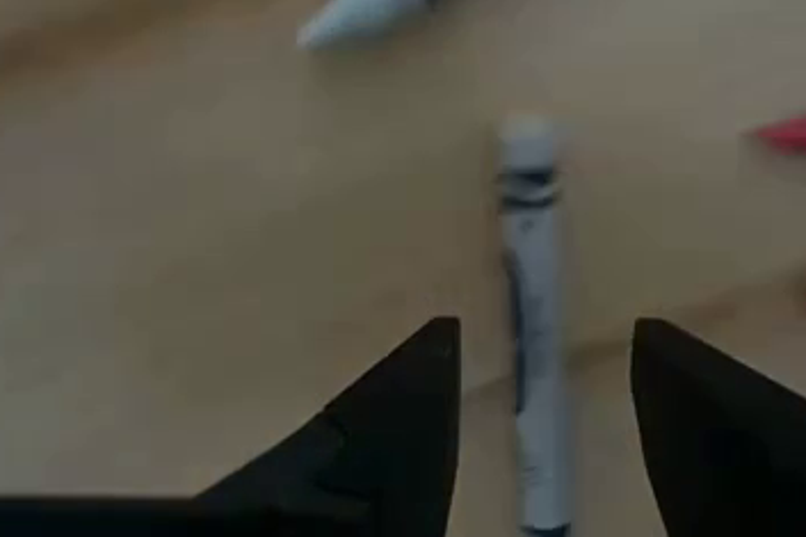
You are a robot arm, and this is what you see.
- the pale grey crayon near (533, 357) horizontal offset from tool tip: 2 millimetres left
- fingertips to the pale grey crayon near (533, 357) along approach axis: 14 millimetres
